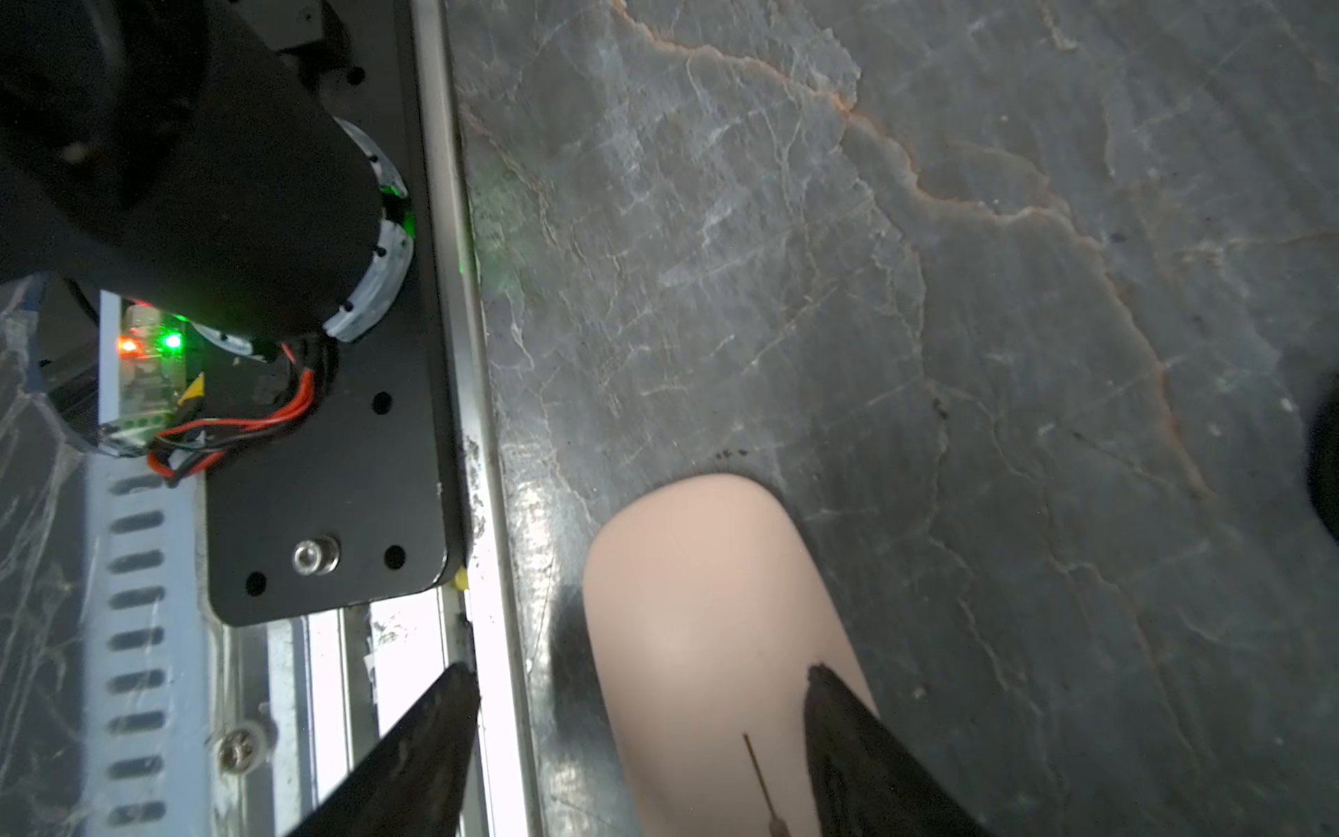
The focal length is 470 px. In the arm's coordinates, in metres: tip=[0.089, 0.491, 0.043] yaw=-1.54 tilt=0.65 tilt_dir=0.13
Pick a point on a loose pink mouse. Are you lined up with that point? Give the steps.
Loose pink mouse: pixel (709, 579)
Where the gripper would land, going straight down: (650, 669)
Gap right in the image ≈ 0.013 m
Gap up in the image ≈ 0.019 m
Image right, in the arm's axes = (cos(yaw), sin(yaw)) = (cos(-1.54), sin(-1.54)) = (0.031, -1.000)
Image up, in the arm's axes = (-sin(yaw), cos(yaw)) = (1.000, 0.031)
Move = gap right × image right + gap up × image up = 0.013 × (0.031, -1.000) + 0.019 × (1.000, 0.031) = (0.019, -0.012) m
Target = tip + move = (0.089, 0.491) + (0.019, -0.012) = (0.108, 0.479) m
Length of the move = √(0.019² + (-0.012)²) = 0.022 m
Lined up (within 0.02 m)? 0.022 ≥ 0.02, so no
